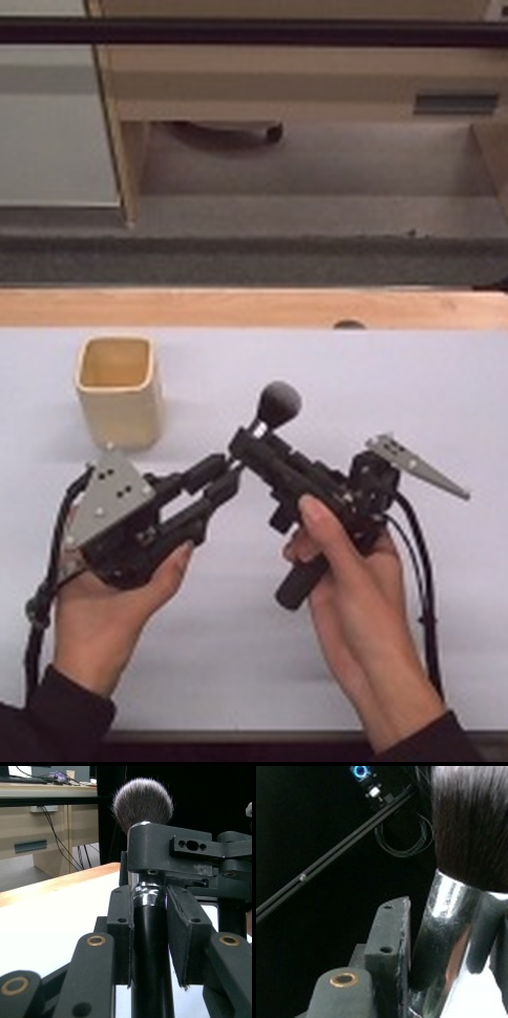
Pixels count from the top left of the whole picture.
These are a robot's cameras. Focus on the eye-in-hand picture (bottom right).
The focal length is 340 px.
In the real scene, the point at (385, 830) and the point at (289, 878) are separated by 0.40 m, point to point.
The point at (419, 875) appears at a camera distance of 1.33 m.
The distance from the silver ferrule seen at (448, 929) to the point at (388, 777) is 1.30 m.
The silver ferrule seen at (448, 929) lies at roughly 0.08 m from the camera.
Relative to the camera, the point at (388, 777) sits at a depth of 1.30 m.
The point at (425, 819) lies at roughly 1.33 m from the camera.
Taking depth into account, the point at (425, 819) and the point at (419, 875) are 0.22 m apart.
